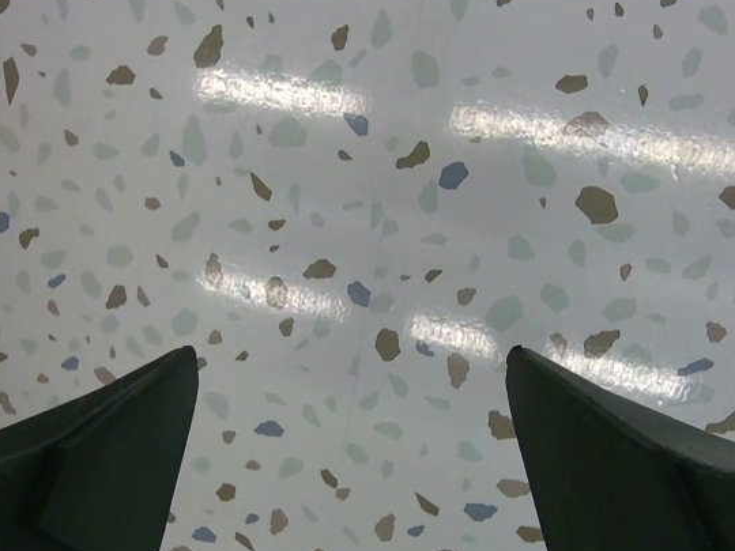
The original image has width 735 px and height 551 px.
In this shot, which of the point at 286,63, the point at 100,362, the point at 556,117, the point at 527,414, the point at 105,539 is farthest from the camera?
the point at 100,362

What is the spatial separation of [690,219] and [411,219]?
13.2 centimetres

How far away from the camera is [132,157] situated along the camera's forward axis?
0.314 metres

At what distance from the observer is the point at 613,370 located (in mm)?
276

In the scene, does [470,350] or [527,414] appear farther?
[470,350]

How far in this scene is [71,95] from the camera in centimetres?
31.5

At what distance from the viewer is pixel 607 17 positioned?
24.6 cm

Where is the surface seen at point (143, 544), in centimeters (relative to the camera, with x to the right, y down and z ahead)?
(-4.7, 5.6, 10.8)

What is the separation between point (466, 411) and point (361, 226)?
11.8 centimetres

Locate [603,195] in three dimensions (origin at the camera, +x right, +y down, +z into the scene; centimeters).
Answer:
(11.4, -3.9, 26.1)

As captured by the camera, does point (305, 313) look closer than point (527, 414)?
No

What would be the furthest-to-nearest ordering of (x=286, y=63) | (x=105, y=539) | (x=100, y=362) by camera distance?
(x=100, y=362)
(x=286, y=63)
(x=105, y=539)

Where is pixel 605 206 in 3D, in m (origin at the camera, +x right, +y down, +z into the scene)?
(0.115, -0.033, 0.261)

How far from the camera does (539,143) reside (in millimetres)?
263

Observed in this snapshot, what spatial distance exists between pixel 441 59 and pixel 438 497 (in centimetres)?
24.2

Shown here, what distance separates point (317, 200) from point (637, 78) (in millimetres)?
165

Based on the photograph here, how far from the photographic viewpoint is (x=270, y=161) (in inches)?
11.63

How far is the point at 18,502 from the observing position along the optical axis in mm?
68

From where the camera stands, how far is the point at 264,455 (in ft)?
1.099

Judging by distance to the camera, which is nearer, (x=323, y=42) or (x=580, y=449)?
(x=580, y=449)

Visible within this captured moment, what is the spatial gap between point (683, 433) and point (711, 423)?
22.7 centimetres

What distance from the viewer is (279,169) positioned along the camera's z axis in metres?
0.295

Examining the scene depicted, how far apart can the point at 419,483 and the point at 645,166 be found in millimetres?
210
